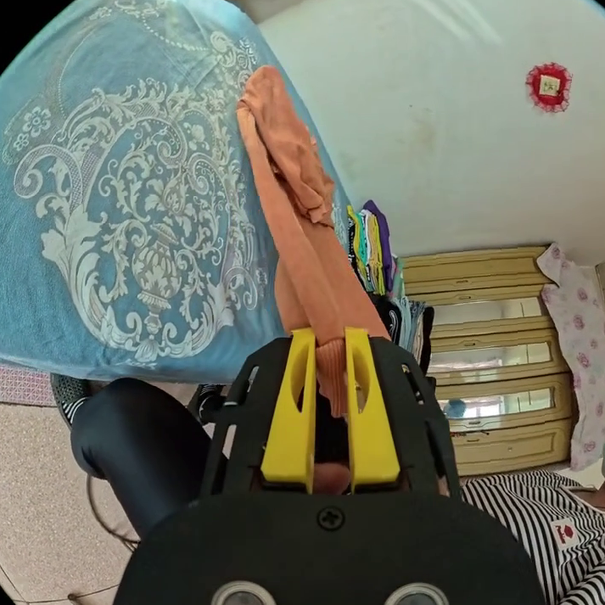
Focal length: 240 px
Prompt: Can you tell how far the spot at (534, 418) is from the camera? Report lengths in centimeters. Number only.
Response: 129.6

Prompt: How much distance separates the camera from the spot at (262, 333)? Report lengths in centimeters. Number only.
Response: 51.7

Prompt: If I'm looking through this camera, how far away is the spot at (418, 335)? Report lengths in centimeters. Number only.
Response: 128.8

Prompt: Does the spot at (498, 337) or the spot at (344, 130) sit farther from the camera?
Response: spot at (498, 337)

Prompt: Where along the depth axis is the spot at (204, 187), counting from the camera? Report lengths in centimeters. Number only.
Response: 41.4

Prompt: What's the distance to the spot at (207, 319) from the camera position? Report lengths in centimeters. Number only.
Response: 38.1

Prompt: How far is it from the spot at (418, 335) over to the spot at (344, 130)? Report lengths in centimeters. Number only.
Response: 124.4

